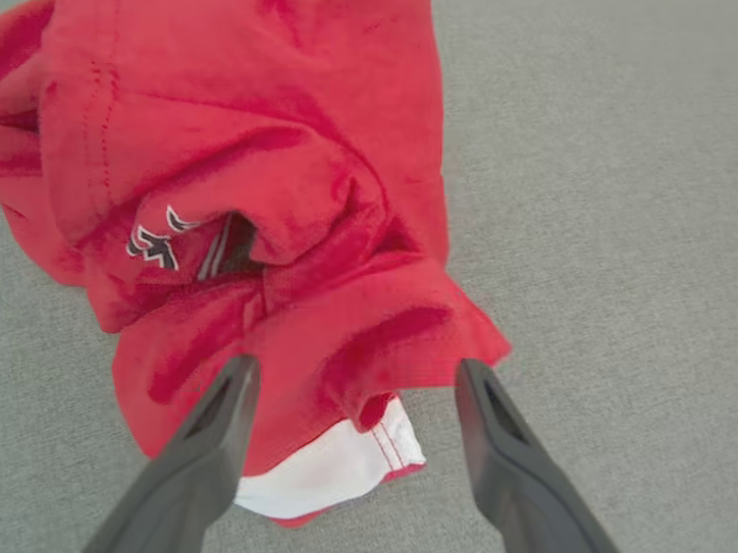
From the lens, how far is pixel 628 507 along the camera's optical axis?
226mm

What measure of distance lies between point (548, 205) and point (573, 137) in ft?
0.192

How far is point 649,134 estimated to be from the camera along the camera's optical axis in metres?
0.344

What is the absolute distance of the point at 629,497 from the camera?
22.9 cm

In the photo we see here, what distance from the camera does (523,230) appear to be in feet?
0.939

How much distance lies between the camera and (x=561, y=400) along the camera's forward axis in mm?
245

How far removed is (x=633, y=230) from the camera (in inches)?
11.94

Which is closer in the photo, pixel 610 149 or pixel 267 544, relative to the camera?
pixel 267 544

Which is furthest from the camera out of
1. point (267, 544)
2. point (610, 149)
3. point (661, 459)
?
point (610, 149)

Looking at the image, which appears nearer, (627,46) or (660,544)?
(660,544)

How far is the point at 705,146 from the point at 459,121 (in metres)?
0.183

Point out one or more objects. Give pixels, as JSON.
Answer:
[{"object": "white panel", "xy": [332, 468]}]

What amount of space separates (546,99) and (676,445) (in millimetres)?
224

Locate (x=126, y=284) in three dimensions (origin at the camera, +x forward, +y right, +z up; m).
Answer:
(0.171, -0.085, -0.003)

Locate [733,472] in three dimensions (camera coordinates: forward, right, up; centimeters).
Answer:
(24.4, 18.9, -10.1)

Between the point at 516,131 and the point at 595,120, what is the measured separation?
2.45 inches

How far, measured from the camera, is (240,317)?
17.1 cm

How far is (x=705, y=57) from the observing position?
39.6 cm
